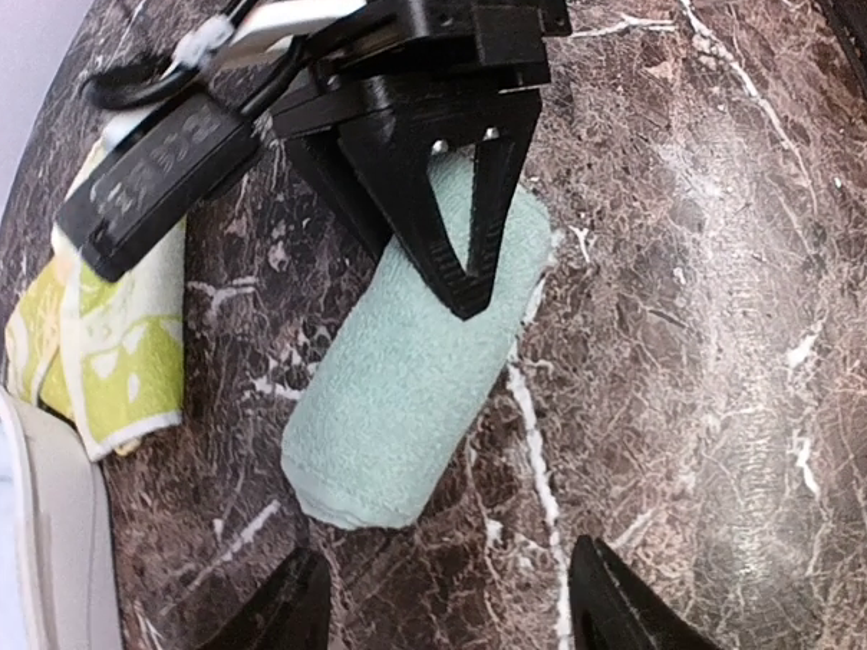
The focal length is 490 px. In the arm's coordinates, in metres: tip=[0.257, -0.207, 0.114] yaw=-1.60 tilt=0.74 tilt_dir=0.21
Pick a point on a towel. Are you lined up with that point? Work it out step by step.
Towel: at (408, 373)
Spot straight below the gripper: (503, 511)
Gap right in the image ≈ -0.023 m
Gap up in the image ≈ 0.050 m
Image right, in the arm's axes = (cos(yaw), sin(yaw)) = (cos(-1.60), sin(-1.60)) = (-0.029, -1.000)
Image up, in the arm's axes = (-sin(yaw), cos(yaw)) = (1.000, -0.029)
Move = gap right × image right + gap up × image up = -0.023 × (-0.029, -1.000) + 0.050 × (1.000, -0.029) = (0.051, 0.022) m
New position = tip + move = (0.257, -0.207) + (0.051, 0.022) = (0.308, -0.185) m
Distance to move = √(0.051² + 0.022²) = 0.056 m
Lined up (within 0.02 m)? 0.056 ≥ 0.02, so no
